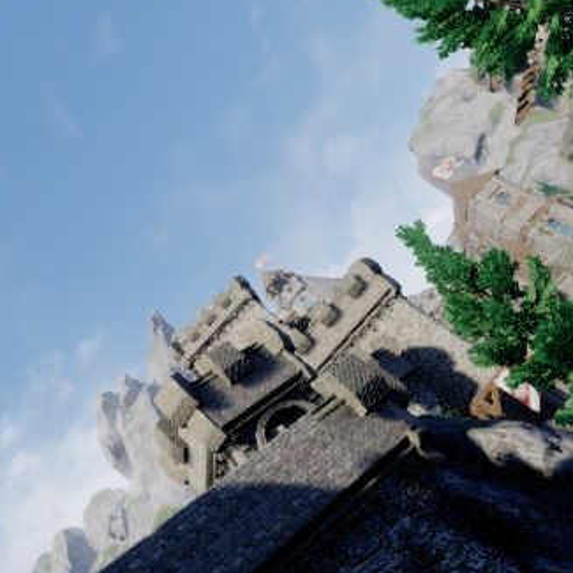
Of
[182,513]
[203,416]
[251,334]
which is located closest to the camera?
[182,513]

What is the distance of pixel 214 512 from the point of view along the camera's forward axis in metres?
15.3

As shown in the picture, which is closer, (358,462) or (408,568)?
(408,568)

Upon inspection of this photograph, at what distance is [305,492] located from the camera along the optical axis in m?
16.2

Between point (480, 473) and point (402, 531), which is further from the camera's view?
point (480, 473)

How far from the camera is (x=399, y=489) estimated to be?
17305mm

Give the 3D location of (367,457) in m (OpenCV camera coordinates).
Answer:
(2.34, 5.29, 17.41)

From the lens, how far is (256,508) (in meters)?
15.6

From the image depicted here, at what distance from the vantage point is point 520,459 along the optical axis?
709 inches

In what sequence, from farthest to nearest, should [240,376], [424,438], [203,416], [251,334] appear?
[251,334] → [240,376] → [203,416] → [424,438]

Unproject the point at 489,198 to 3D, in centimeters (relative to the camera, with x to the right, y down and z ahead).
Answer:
(2757, -1188, 8510)

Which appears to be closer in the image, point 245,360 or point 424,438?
point 424,438

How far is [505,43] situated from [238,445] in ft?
56.6

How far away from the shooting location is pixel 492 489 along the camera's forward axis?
1693 centimetres

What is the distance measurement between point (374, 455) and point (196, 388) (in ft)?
29.0

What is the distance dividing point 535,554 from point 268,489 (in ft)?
23.2

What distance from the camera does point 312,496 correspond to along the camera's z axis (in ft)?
53.0

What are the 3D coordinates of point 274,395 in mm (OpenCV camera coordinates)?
(-683, 4752, 23904)

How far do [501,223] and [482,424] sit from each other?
67822mm

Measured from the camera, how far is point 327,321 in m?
44.5

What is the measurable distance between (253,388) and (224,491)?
324 inches

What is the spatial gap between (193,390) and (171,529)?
29.1 ft

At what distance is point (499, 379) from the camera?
34813 mm
